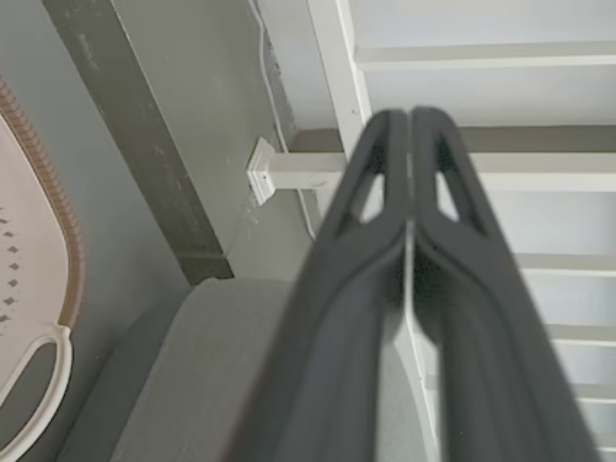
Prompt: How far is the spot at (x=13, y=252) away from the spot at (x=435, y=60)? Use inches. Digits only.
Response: 19.7

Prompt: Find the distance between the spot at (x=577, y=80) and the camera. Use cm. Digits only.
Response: 107.8

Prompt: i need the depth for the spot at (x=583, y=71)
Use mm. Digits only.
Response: 1059

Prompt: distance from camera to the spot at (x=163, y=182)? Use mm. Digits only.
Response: 882

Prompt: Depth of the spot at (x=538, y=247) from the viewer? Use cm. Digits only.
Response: 126.7

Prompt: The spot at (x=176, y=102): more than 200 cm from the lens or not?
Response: no

